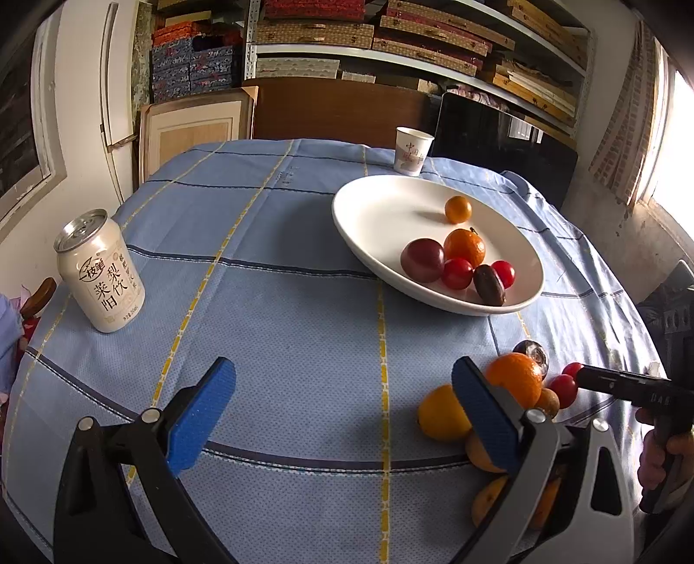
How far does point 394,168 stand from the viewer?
1.608 feet

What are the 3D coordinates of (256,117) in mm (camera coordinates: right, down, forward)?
(-428, -789, 1047)

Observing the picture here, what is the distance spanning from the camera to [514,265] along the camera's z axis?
0.936ft

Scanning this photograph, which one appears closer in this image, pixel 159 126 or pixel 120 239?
pixel 120 239

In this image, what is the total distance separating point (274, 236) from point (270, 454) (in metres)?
0.215

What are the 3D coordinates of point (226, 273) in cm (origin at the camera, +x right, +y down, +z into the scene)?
(-11.2, -0.8, 23.1)

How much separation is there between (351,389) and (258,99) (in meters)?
1.321

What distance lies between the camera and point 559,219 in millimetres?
469

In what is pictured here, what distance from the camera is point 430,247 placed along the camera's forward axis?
224mm

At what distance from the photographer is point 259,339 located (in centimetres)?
18.8

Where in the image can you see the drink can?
[102,278]

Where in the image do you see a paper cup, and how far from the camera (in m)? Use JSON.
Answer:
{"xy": [413, 150], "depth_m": 0.436}

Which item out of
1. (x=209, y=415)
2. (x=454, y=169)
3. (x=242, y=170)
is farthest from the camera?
(x=454, y=169)

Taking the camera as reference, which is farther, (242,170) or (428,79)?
(428,79)

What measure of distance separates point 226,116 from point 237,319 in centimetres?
121.4

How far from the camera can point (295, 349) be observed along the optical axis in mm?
187

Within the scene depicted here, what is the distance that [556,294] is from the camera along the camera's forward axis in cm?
28.2

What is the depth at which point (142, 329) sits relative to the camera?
0.172 meters

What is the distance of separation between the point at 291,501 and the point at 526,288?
0.279 metres
